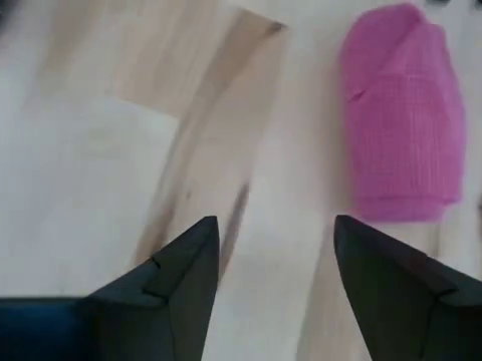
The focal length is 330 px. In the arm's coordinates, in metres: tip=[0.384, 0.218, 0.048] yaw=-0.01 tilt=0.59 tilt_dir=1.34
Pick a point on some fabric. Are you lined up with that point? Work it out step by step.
Fabric: at (400, 83)
Going straight down, the gripper lands at: (252, 238)
Gap right in the image ≈ 0.067 m
Gap up in the image ≈ 0.073 m
Image right, in the arm's axes = (cos(yaw), sin(yaw)) = (cos(-0.01), sin(-0.01)) = (1.000, -0.010)
Image up, in the arm's axes = (-sin(yaw), cos(yaw)) = (0.010, 1.000)
Move = gap right * image right + gap up * image up = 0.067 * (1.000, -0.010) + 0.073 * (0.010, 1.000) = (0.068, 0.072) m
New position = tip + move = (0.384, 0.218) + (0.068, 0.072) = (0.452, 0.290) m
Distance to move = sqrt(0.068^2 + 0.072^2) = 0.099 m
Lined up (within 0.02 m)? 0.099 >= 0.02, so no
